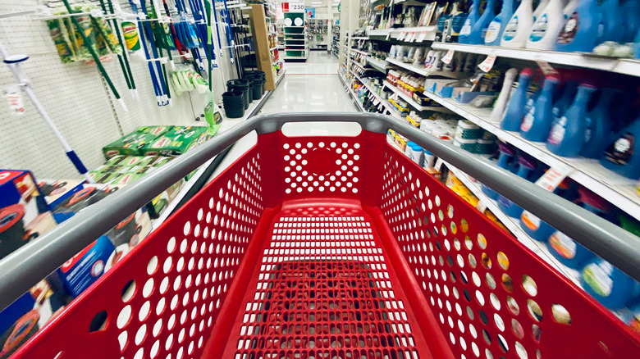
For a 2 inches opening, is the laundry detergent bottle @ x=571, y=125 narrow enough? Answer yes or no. No
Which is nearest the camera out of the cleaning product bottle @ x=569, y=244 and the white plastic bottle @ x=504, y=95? Between the cleaning product bottle @ x=569, y=244 and the white plastic bottle @ x=504, y=95, the one more in the foreground is the cleaning product bottle.
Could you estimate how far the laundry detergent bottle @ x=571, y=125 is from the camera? Looking through the camera, the laundry detergent bottle @ x=571, y=125 is about 44.2 inches away.
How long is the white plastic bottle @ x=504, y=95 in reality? In real life, the white plastic bottle @ x=504, y=95 is about 9.5 inches long.
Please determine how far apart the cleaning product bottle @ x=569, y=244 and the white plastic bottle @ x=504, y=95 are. The cleaning product bottle @ x=569, y=244 and the white plastic bottle @ x=504, y=95 are 26.4 inches apart.
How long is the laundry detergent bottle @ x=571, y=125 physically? The span of the laundry detergent bottle @ x=571, y=125 along its longest direction is 10.1 inches.
